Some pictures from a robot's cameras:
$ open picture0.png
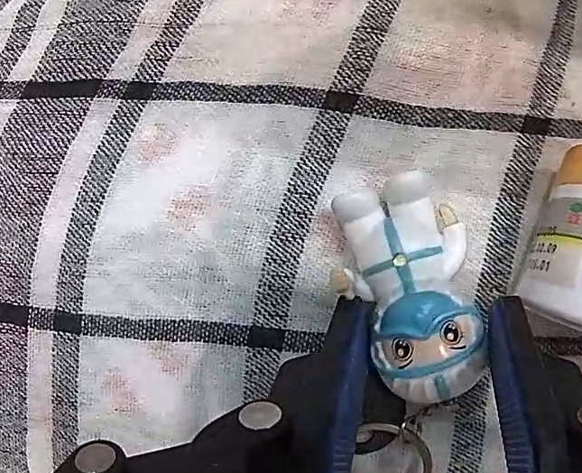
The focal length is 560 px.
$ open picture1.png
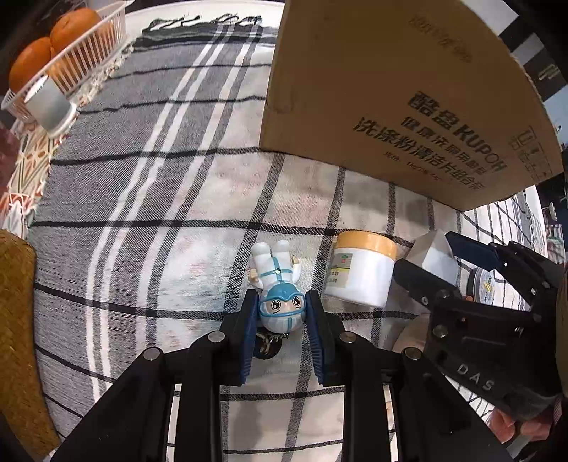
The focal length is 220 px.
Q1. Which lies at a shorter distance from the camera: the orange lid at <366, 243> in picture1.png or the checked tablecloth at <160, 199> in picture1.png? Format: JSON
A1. {"answer": "orange lid"}

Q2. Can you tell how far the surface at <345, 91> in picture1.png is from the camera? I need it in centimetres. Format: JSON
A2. {"answer_cm": 8.5}

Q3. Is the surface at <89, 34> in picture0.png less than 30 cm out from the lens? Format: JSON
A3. {"answer": true}

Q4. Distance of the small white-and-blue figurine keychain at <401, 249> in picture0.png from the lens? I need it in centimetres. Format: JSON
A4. {"answer_cm": 12.3}

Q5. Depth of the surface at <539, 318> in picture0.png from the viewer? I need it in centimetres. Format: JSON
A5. {"answer_cm": 13.3}

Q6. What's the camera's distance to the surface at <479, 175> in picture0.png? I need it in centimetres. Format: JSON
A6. {"answer_cm": 13.4}

